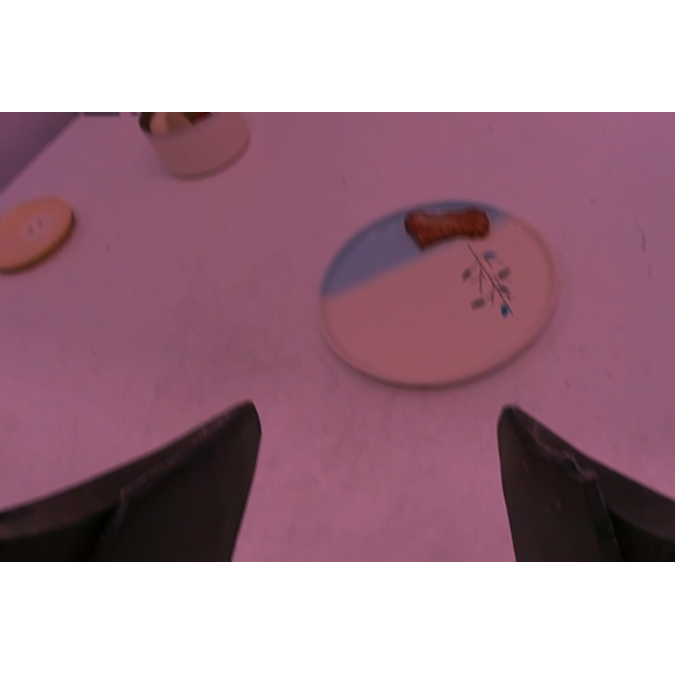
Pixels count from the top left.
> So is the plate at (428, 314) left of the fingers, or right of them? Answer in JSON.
{"value": "right"}
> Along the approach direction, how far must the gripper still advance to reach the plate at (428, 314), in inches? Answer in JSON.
{"value_in": 10}
